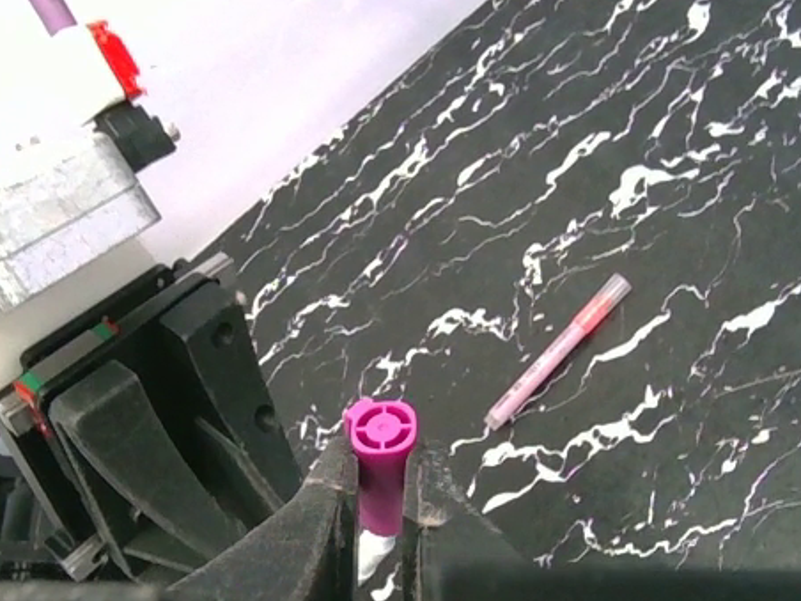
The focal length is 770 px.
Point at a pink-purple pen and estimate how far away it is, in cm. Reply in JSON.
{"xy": [557, 353], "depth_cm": 46.2}
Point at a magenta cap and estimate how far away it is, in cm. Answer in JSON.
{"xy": [381, 445], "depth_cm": 13.2}
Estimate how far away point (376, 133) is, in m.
0.644
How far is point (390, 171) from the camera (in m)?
0.615
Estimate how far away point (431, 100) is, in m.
0.627
